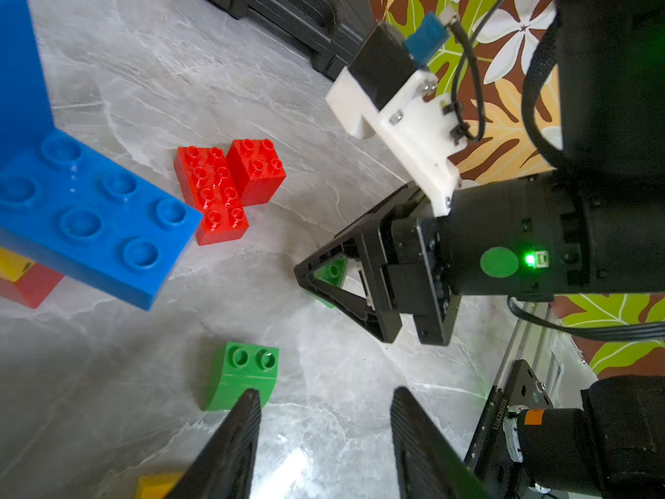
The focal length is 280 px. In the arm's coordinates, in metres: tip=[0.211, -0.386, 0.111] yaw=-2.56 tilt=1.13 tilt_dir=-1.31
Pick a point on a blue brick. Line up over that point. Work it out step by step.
Blue brick: at (21, 186)
Going straight down, the gripper lands at: (232, 418)
Gap right in the image: about -0.097 m
Gap up in the image: about 0.044 m
Image right, in the arm's axes = (cos(yaw), sin(yaw)) = (cos(-2.56), sin(-2.56)) = (-0.836, -0.549)
Image up, in the arm's axes = (-sin(yaw), cos(yaw)) = (0.549, -0.836)
Move = gap right * image right + gap up * image up = -0.097 * (-0.836, -0.549) + 0.044 * (0.549, -0.836) = (0.105, 0.016) m
Target = tip + move = (0.211, -0.386) + (0.105, 0.016) = (0.316, -0.370) m
Length of the move = sqrt(0.105^2 + 0.016^2) = 0.106 m
Lined up already (within 0.02 m)? 0.106 >= 0.02, so no
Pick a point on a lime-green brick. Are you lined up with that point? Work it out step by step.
Lime-green brick: at (242, 364)
Going straight down, the gripper lands at: (232, 418)
Gap right in the image: about -0.010 m, after correcting for the viewing angle (in raw pixels, the point is right of the landing spot)
Gap up in the image: about 0.022 m
Image right, in the arm's axes = (cos(yaw), sin(yaw)) = (cos(-2.56), sin(-2.56)) = (-0.836, -0.549)
Image up, in the arm's axes = (-sin(yaw), cos(yaw)) = (0.549, -0.836)
Move = gap right * image right + gap up * image up = -0.010 * (-0.836, -0.549) + 0.022 * (0.549, -0.836) = (0.020, -0.013) m
Target = tip + move = (0.211, -0.386) + (0.020, -0.013) = (0.231, -0.399) m
Length of the move = sqrt(0.020^2 + (-0.013)^2) = 0.024 m
Lined up (within 0.02 m)? 0.024 >= 0.02, so no
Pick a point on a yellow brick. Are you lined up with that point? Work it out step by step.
Yellow brick: at (157, 482)
Going straight down, the gripper lands at: (232, 418)
Gap right in the image: about -0.035 m
Gap up in the image: about -0.025 m
Image right, in the arm's axes = (cos(yaw), sin(yaw)) = (cos(-2.56), sin(-2.56)) = (-0.836, -0.549)
Image up, in the arm's axes = (-sin(yaw), cos(yaw)) = (0.549, -0.836)
Move = gap right * image right + gap up * image up = -0.035 * (-0.836, -0.549) + (-0.025) * (0.549, -0.836) = (0.016, 0.040) m
Target = tip + move = (0.211, -0.386) + (0.016, 0.040) = (0.227, -0.346) m
Length of the move = sqrt(0.016^2 + 0.040^2) = 0.043 m
Lined up (within 0.02 m)? 0.043 >= 0.02, so no
